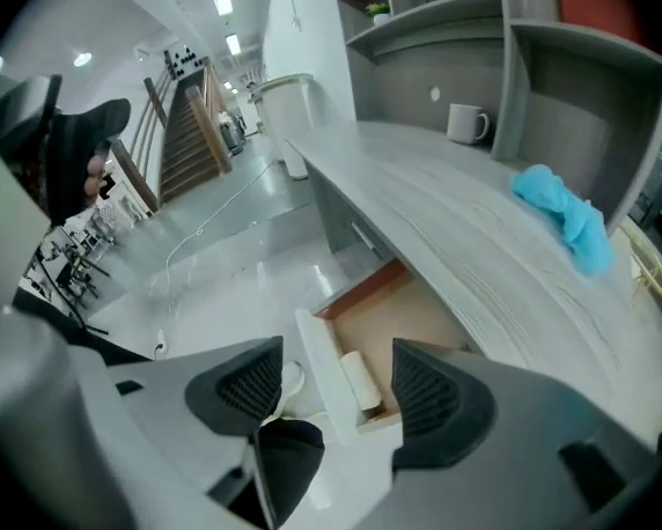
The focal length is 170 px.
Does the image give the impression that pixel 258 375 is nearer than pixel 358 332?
Yes

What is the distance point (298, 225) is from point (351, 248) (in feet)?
1.29

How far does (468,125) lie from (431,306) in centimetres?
41.9

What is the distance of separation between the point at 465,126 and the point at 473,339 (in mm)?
467

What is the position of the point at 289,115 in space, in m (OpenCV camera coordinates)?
(-0.309, -1.084, 1.001)

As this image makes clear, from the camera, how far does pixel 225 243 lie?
3.396 feet

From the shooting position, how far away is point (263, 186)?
1445mm

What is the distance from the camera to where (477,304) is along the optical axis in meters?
0.10

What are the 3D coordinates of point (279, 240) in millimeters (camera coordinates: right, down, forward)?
(-358, -170, 1175)

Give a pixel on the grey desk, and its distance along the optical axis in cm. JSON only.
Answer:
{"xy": [449, 216], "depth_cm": 16.1}

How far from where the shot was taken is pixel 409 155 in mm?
283

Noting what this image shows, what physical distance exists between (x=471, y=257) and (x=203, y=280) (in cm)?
148.6

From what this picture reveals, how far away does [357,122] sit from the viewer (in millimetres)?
624

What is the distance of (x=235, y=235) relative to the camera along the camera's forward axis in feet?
3.37

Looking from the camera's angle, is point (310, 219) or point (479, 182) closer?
point (479, 182)

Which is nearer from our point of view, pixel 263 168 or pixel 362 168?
pixel 362 168

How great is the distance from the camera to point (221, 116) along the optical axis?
254.6 cm

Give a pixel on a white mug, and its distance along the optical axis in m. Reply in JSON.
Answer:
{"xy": [465, 123], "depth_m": 0.265}

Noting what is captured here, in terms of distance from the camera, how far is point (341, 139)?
43.5 centimetres

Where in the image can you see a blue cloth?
(564, 226)
